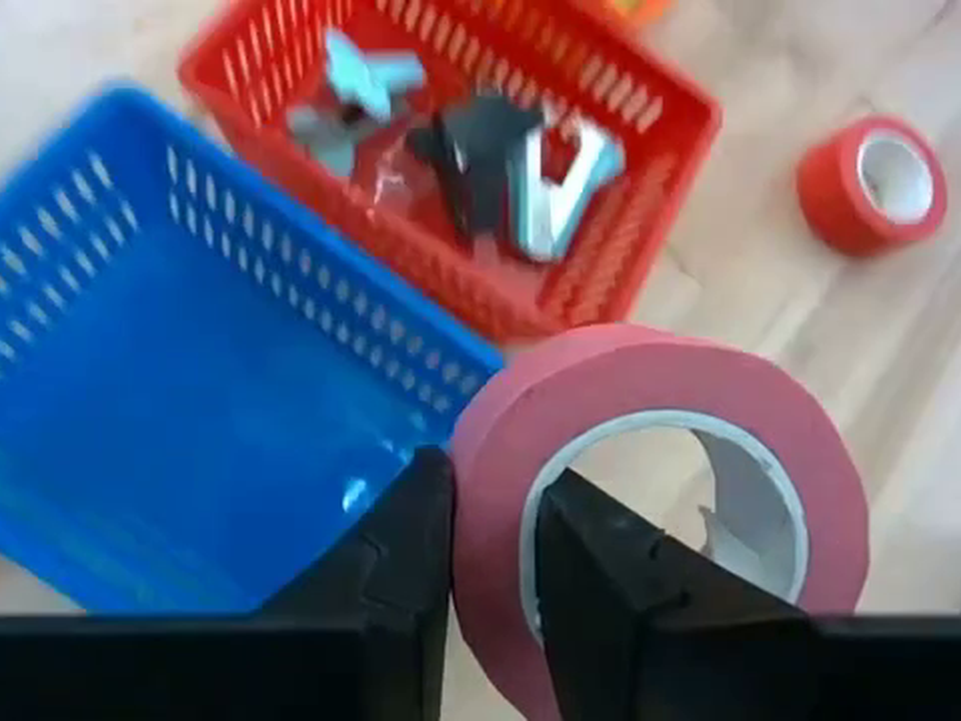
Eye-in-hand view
**Question:** Flicking between left and right images of a stereo camera here, which would appear to jump more: the pink tape roll near (611, 371) or the red roll near (869, 177)?
**Answer:** the pink tape roll

**Question:** Which border of the image, right or left, is farther from the blue basket near (149, 379)?
**Answer:** right

**Question:** If the gripper ignored the item closer to the image's top edge, which of the red roll near (869, 177) or the pink tape roll near (611, 371) would it pick?
**Answer:** the pink tape roll

**Question:** When the red roll near (869, 177) is pulled away from the pink tape roll near (611, 371), which side of the red roll near (869, 177) goes last, right or left?
**Answer:** left

**Question:** If this camera image were flipped horizontally twice, which side of the red roll near (869, 177) would the pink tape roll near (611, 371) be on: left or right?
**Answer:** left

**Question:** In normalised coordinates running from -1 at the left edge to +1 at the right edge, is the blue basket near (149, 379)'s horizontal coordinate positive or negative?
**Answer:** negative

